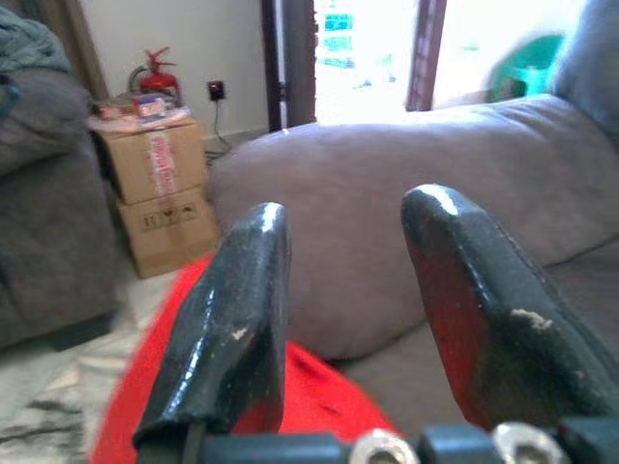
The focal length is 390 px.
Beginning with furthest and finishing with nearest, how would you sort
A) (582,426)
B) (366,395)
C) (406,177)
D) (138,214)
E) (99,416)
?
(138,214), (99,416), (406,177), (366,395), (582,426)

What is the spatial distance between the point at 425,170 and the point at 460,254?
382 millimetres

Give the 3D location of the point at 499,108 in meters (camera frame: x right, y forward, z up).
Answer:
(0.302, 0.607, 0.184)

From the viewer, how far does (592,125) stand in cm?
59.3

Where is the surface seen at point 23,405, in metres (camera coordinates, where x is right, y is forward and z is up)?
(-0.604, 0.835, -0.383)

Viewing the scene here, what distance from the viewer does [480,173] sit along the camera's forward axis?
455 millimetres

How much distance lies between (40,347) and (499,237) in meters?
1.163

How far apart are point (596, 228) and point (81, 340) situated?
1078mm

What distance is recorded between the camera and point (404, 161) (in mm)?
429

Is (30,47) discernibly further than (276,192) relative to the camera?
Yes

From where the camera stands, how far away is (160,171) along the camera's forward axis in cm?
106.4

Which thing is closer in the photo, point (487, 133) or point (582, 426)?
point (582, 426)

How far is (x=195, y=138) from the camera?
3.565 ft

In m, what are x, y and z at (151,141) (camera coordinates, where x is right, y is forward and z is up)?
(-0.406, 1.019, 0.222)

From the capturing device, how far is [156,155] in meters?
1.040

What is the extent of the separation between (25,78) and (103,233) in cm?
34.2

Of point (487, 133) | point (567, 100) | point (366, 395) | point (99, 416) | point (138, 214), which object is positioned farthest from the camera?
point (138, 214)

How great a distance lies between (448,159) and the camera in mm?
450

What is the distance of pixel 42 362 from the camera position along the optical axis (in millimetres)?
923

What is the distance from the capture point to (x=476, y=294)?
6.2 centimetres

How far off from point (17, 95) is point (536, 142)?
0.859 metres

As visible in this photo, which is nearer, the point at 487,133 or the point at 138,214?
the point at 487,133

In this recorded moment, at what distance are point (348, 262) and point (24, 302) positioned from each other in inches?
31.89
